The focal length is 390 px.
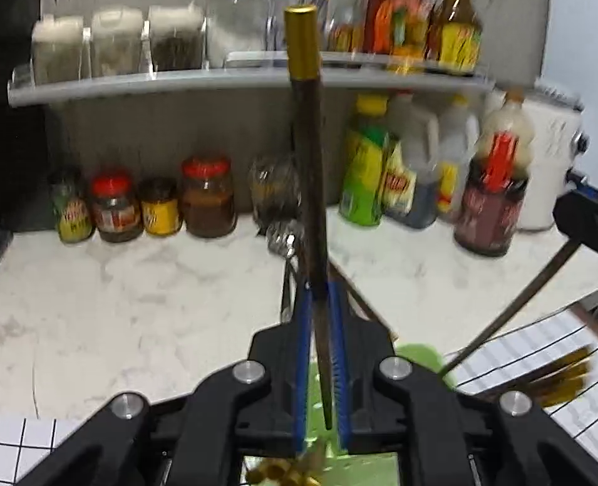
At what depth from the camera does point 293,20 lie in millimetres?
65

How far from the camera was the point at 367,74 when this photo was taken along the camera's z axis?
1.764 ft

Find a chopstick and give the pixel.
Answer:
[307, 156]

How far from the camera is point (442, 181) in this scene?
71.3 cm

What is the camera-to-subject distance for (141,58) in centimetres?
47.7

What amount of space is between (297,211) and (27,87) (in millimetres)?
496

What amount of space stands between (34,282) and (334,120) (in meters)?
0.59

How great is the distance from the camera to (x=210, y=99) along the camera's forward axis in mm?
614

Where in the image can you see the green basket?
(348, 482)

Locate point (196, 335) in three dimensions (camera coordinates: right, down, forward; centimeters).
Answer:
(-12.9, 11.9, 46.9)

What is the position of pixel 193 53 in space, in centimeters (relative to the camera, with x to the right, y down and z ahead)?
(-15.6, -26.9, 49.3)

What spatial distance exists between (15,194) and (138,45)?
15.06 inches

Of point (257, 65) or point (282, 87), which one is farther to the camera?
point (282, 87)

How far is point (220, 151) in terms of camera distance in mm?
665

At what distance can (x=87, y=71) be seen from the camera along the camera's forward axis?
452 millimetres

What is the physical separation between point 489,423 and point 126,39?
0.57m

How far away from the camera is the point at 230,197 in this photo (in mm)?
651

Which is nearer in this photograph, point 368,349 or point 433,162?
point 368,349
